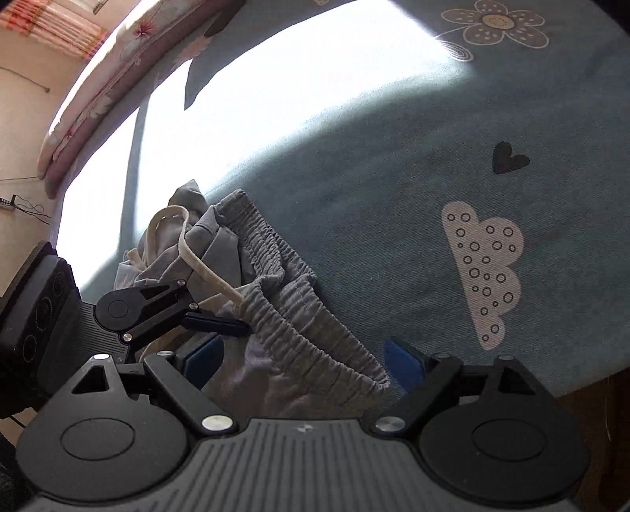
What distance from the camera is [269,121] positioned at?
397mm

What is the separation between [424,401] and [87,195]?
42.44 inches

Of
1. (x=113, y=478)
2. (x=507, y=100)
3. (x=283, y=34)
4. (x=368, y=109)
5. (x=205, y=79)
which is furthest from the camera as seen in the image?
(x=205, y=79)

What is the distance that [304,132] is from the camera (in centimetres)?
36.1

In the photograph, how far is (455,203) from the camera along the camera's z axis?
258mm

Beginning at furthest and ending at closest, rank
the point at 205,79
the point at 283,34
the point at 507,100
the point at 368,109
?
the point at 205,79 > the point at 283,34 > the point at 368,109 > the point at 507,100

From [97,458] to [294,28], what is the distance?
641 mm

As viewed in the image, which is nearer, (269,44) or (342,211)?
(342,211)

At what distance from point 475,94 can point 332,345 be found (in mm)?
317

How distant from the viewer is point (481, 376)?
79mm

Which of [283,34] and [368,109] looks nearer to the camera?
[368,109]

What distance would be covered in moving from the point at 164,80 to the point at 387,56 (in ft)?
2.247

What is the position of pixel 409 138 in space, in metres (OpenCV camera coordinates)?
(0.110, -0.147, 0.291)

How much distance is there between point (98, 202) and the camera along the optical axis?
684mm

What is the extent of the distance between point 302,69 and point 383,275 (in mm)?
351

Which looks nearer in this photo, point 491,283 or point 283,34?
point 491,283

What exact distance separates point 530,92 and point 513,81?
0.026m

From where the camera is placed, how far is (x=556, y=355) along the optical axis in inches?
7.43

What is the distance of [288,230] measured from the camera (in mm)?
343

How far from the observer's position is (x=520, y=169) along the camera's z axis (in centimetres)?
22.7

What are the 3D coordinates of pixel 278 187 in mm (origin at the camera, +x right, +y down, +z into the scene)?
(-39, -105, 362)

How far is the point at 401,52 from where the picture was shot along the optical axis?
0.314m

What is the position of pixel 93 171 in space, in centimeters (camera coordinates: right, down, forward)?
(-75.5, -34.8, 79.0)
